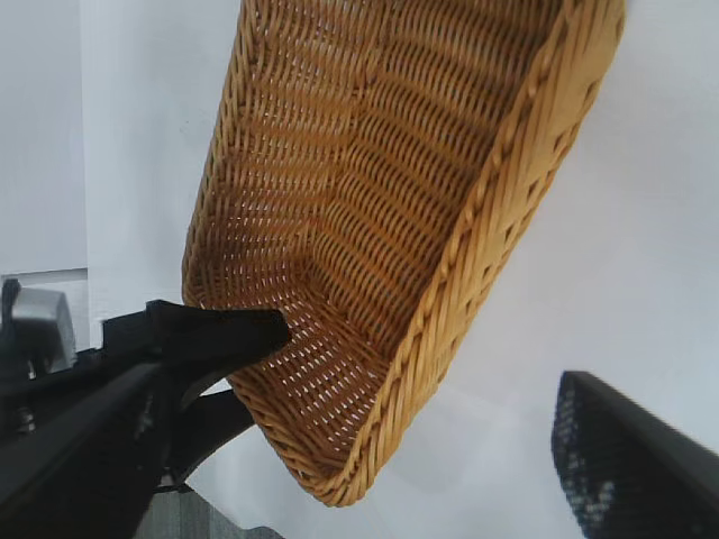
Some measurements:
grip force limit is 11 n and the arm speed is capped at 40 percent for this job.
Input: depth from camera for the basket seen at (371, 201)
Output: 34.7 centimeters.
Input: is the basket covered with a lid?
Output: no, it's open at the top.
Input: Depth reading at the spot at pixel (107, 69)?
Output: About 61.2 centimeters.
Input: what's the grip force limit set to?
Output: the grip force limit is 11 n.
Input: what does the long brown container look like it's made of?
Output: it looks like woven wicker or something made to look like it.
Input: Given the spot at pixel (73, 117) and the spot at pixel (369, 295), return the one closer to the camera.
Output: The spot at pixel (369, 295).
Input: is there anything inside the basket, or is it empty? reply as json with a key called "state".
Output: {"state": "empty"}
